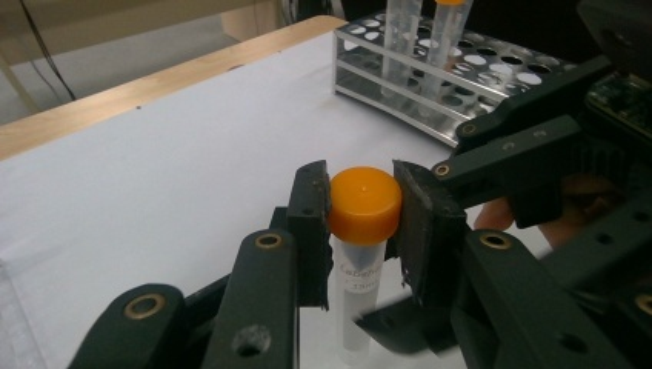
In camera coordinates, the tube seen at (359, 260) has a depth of 9.9 cm.
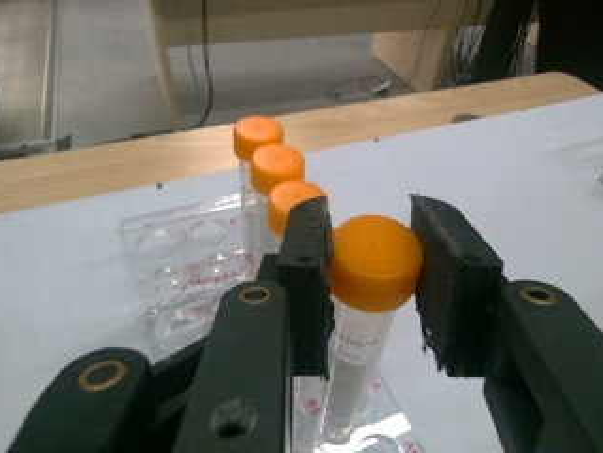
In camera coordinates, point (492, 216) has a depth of 32.1 cm.
